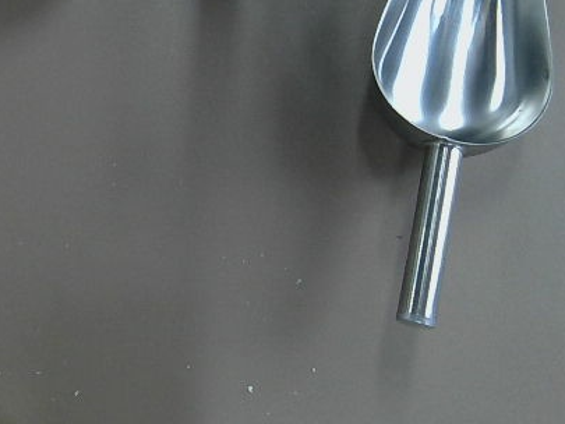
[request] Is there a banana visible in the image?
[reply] No, there is no banana visible in the image.
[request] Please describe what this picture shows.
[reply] The picture shows a shiny metal scoop with a cylindrical handle lying on a dark grey surface scattered with small pale specks.
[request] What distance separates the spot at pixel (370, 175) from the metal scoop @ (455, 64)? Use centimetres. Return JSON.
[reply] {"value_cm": 7.7}
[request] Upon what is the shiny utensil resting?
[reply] On a plain grey surface
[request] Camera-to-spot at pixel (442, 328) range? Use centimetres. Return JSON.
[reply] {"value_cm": 37.7}
